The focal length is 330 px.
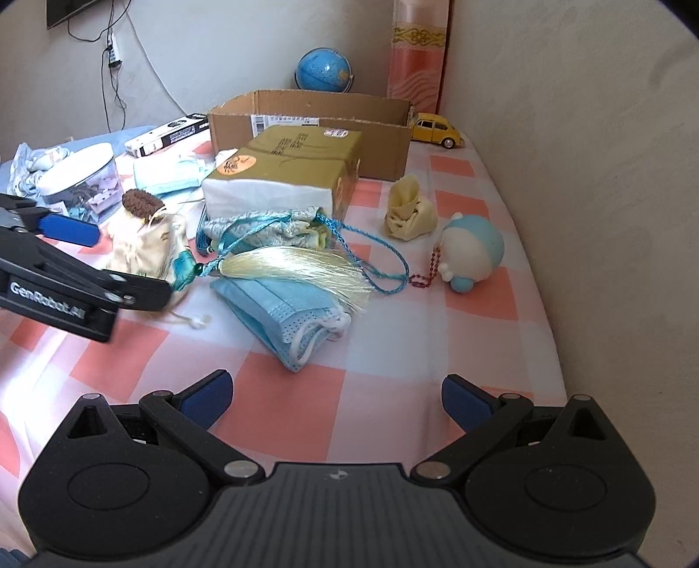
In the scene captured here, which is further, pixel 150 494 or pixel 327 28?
pixel 327 28

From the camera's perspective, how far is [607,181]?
148 millimetres

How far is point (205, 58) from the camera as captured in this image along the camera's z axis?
3.382ft

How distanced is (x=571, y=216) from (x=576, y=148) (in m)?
0.056

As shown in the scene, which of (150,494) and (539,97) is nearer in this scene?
(150,494)

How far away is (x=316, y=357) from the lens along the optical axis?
0.574 ft

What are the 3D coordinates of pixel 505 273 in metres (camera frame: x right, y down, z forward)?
(0.129, -0.021, 0.233)

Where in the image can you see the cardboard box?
(306, 118)

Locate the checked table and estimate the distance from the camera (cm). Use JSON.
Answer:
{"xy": [306, 385], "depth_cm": 16.3}

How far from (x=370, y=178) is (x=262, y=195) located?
0.165 metres

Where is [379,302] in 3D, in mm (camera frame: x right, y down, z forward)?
(25, 2, 206)

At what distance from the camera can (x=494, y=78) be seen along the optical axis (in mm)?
352

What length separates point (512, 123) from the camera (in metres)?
0.305

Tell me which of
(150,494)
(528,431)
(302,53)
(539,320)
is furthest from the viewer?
(302,53)

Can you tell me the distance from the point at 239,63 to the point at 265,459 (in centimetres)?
146.5

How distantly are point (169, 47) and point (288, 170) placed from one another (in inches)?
58.62

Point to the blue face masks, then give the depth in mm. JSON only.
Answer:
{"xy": [288, 310], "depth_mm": 150}

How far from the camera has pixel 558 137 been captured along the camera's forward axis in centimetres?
20.9

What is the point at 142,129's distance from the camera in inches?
29.76

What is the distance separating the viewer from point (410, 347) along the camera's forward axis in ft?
0.598
